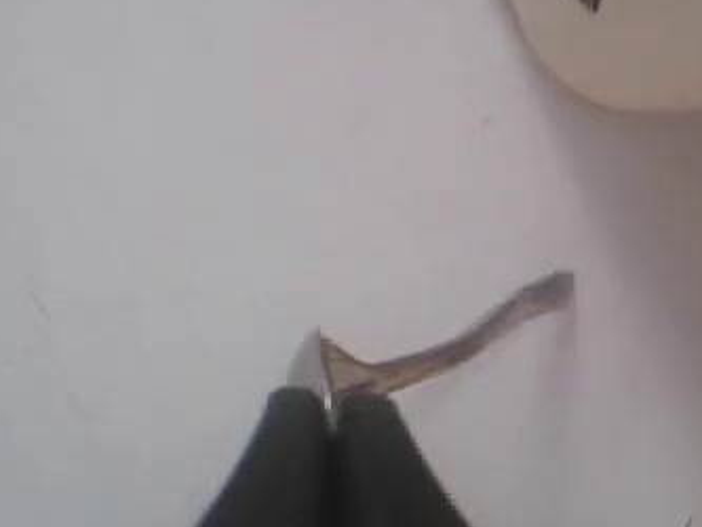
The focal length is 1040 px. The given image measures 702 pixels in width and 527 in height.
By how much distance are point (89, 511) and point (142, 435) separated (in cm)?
2.0

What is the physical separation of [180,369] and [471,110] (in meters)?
0.10

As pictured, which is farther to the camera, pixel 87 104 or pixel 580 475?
pixel 580 475

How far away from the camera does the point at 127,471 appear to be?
0.24 meters

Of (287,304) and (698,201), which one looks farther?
(698,201)

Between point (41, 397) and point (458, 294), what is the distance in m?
0.11

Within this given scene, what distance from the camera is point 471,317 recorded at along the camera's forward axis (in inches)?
10.93

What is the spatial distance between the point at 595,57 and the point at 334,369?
0.331ft

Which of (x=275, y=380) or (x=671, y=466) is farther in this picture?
(x=671, y=466)

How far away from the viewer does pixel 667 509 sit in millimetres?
308

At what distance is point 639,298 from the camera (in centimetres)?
30.4

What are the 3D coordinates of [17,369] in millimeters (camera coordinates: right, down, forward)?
(-72, 23, 225)

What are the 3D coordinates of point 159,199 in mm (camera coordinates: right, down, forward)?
(-44, -15, 239)

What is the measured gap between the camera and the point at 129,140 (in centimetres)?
23.6

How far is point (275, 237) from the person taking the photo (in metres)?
0.25

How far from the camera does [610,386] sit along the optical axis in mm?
299

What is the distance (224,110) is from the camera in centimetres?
24.6

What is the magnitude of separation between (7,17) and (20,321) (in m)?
0.07

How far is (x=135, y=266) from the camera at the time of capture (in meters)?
0.24

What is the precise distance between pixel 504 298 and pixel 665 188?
6.5cm

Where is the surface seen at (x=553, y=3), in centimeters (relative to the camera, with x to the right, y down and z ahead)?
(5.0, -6.5, 25.9)
